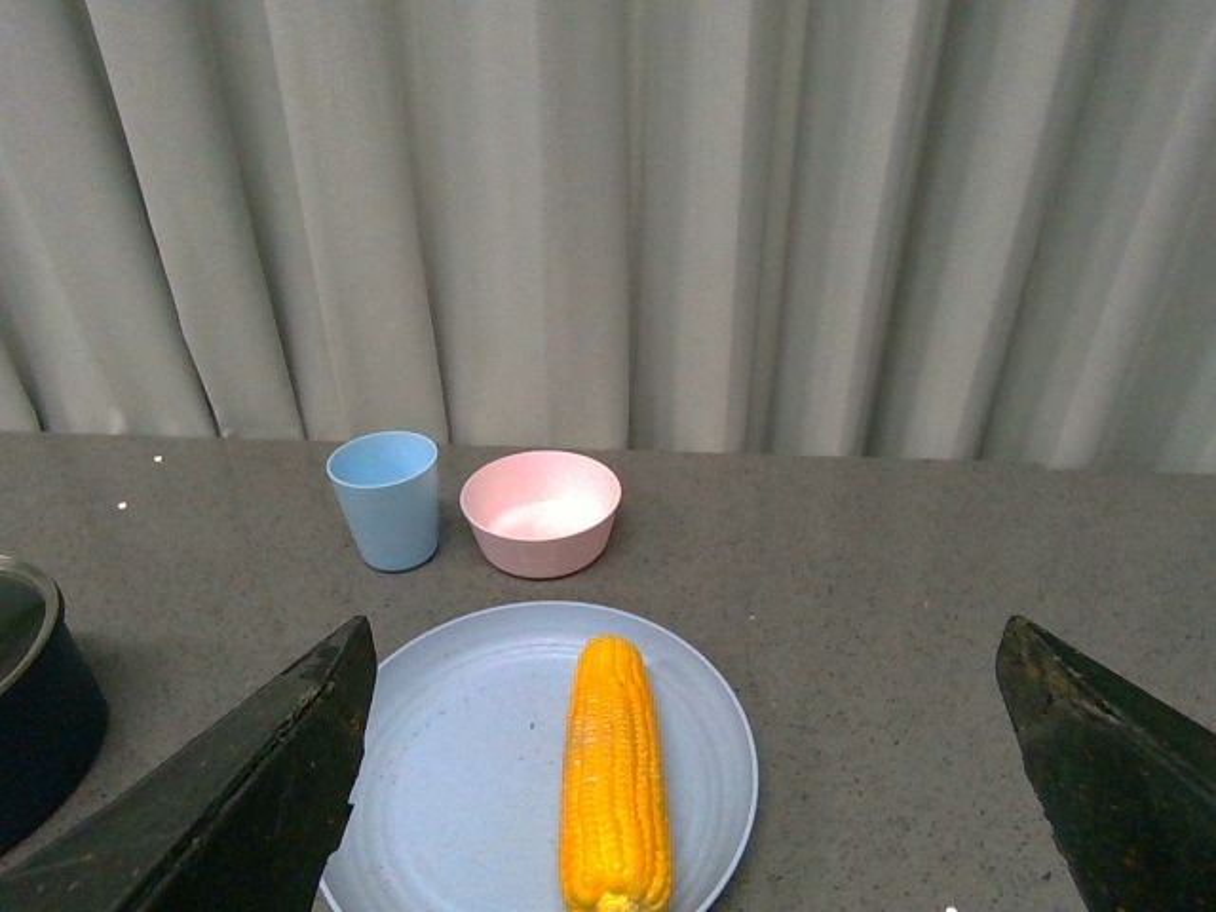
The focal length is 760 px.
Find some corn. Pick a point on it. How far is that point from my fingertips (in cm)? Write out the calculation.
Where the fingertips would meet: at (668, 635), depth ≈ 10.0 cm
Corn: at (612, 768), depth ≈ 35.3 cm
Forward = object depth − fingertip depth = 35.3 − 10.0 = 25.3 cm
Right of the fingertips ≈ -0.6 cm
Down from the fingertips ≈ 11.9 cm
Total distance = √(forward² + right² + down²) = √(25.3² + (-0.6)² + 11.9²) = 28.0 cm
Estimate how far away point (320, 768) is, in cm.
8.3
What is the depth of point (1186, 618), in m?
0.508
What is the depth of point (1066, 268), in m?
0.630
